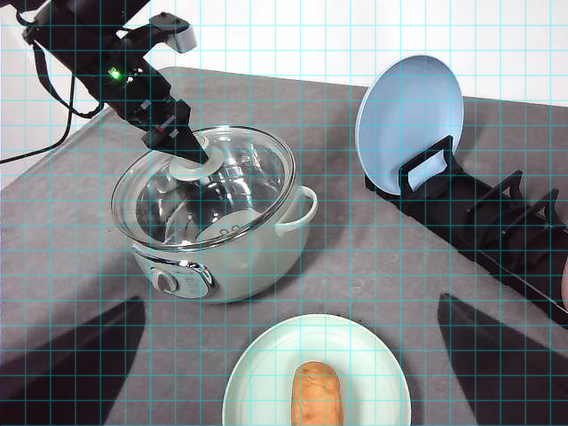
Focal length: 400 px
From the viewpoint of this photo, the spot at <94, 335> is 98mm away.
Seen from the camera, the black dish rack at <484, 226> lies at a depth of 548mm.
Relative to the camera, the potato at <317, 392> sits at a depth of 407mm.
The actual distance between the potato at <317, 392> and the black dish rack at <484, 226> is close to 319mm.
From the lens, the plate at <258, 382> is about 469mm away.
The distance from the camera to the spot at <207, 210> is 629mm.
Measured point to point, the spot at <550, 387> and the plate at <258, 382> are 435mm apart.
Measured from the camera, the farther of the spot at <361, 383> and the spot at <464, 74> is the spot at <464, 74>.
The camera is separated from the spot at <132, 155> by 851mm.
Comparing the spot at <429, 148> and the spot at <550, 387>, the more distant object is the spot at <429, 148>.
